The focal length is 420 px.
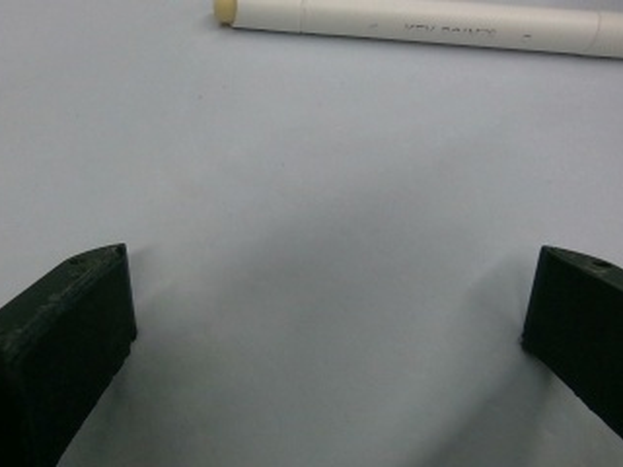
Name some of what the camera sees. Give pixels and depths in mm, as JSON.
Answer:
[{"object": "marker", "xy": [454, 28], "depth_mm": 134}]

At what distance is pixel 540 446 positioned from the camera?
9.1 cm

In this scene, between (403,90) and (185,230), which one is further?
(403,90)

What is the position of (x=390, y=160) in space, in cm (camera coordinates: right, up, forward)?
(2.2, 2.1, 12.2)

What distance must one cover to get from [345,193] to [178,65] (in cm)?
7.1

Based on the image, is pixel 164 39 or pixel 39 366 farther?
pixel 164 39

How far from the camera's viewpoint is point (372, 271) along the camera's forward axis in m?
0.107

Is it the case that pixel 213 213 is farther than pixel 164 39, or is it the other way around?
pixel 164 39

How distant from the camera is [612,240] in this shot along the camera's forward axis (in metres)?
0.113

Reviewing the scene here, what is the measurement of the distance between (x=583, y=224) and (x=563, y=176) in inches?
0.61

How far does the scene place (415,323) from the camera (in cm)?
10.2

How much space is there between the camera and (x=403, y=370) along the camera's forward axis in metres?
0.097

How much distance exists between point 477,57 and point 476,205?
5.7cm

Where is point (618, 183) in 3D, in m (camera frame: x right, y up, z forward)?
(0.086, 0.014, 0.121)

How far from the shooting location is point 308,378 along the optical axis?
0.312ft

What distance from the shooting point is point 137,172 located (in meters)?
0.117

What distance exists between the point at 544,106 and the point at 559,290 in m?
0.077

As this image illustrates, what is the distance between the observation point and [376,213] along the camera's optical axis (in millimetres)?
114
